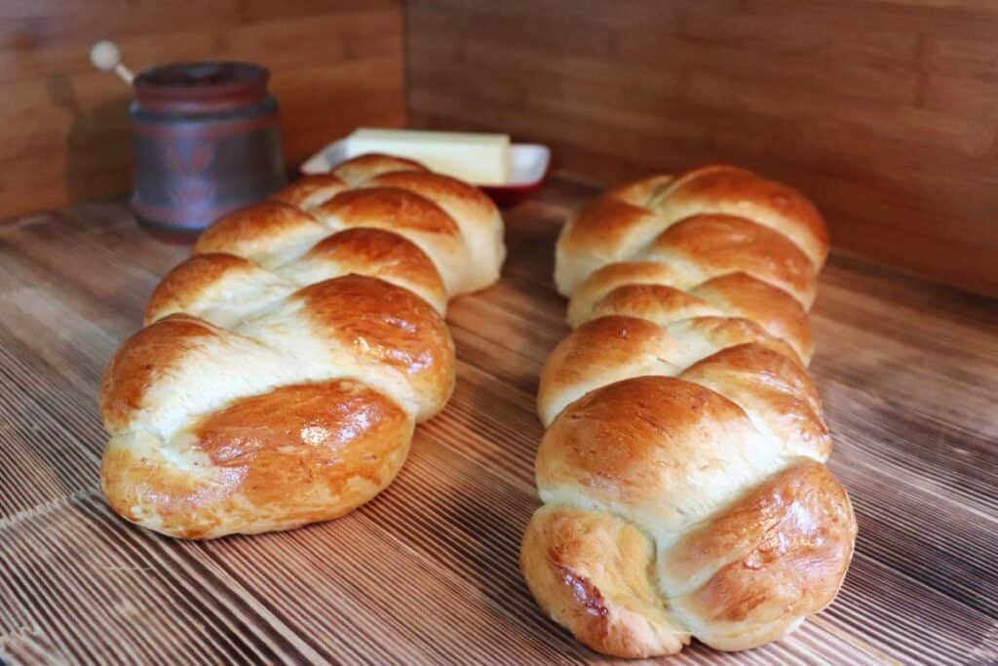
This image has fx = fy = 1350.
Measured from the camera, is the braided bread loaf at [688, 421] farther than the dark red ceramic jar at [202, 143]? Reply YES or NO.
NO
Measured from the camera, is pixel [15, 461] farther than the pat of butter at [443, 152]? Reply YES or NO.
NO
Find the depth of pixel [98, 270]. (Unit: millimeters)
796
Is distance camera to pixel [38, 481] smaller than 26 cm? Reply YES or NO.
NO
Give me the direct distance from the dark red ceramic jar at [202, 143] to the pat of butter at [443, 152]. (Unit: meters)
0.151
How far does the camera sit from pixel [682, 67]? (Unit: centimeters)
84.2
